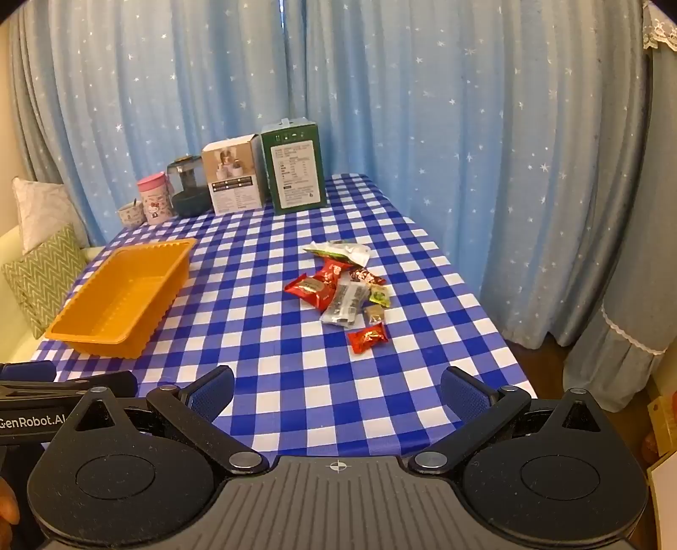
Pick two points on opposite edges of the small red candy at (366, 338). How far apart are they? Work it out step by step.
True size ≈ 4.5 cm
Opposite edges: (350, 344), (385, 333)
Size in the image = √((385 - 350)² + (344 - 333)²) = 37 px
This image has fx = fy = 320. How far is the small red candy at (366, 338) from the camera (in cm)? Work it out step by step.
Depth = focal length × true size / size in the image = 320 × 4.5 / 37 = 38.9 cm
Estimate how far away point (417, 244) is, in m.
0.57
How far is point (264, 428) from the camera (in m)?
0.31
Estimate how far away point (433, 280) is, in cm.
48.3
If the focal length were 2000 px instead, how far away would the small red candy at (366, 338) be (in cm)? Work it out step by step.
Depth = focal length × true size / size in the image = 2000 × 4.5 / 37 = 243.2 cm
